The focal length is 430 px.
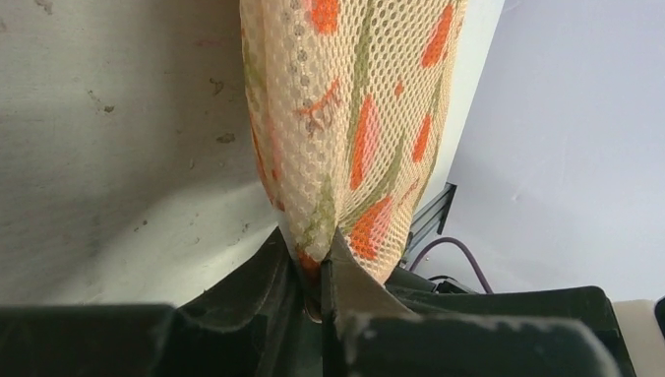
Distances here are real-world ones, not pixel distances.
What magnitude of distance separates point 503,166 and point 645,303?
0.476m

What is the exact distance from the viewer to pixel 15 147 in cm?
10.5

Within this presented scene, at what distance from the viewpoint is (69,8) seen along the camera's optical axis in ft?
0.342

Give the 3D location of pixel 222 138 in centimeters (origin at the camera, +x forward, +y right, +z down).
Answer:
(17.3, -4.5, -2.1)

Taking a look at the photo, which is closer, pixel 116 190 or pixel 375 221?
pixel 116 190

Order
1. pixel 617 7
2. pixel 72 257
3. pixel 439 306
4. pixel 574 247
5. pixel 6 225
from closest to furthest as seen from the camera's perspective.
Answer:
1. pixel 6 225
2. pixel 72 257
3. pixel 439 306
4. pixel 617 7
5. pixel 574 247

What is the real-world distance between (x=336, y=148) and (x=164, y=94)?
0.210 ft

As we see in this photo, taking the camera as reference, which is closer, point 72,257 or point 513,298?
point 72,257

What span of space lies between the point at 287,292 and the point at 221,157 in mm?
99

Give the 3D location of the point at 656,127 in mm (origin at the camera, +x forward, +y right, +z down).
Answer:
(554, 423, -80)

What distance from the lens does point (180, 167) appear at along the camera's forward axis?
0.158 metres

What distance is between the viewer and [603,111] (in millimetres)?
578

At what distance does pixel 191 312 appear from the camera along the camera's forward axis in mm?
72

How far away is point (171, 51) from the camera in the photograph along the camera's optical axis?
0.136 metres

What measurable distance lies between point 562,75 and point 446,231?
0.299 metres

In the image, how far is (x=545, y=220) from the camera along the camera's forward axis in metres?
0.649

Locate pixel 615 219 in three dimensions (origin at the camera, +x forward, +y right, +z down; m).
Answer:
(0.602, 0.400, 0.044)

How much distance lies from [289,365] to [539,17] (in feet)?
2.100

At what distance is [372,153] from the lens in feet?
0.500

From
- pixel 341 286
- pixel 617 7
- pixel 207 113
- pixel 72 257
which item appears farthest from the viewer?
pixel 617 7

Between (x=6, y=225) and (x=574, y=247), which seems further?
(x=574, y=247)

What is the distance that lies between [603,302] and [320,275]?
6.14 inches

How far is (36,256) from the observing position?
121 millimetres
